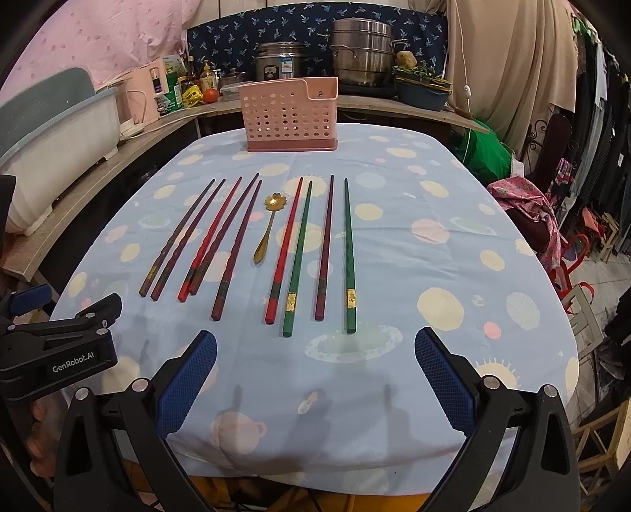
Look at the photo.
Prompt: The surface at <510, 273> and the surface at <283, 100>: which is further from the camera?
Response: the surface at <283, 100>

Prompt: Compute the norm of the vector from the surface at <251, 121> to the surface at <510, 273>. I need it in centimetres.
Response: 49.9 cm

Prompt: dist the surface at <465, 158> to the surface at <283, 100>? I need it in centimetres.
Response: 90.1 cm

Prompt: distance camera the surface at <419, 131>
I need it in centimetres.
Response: 81.8 cm

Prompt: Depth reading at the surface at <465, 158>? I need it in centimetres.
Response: 87.5 cm

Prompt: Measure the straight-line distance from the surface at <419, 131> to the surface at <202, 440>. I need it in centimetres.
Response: 107.8 cm

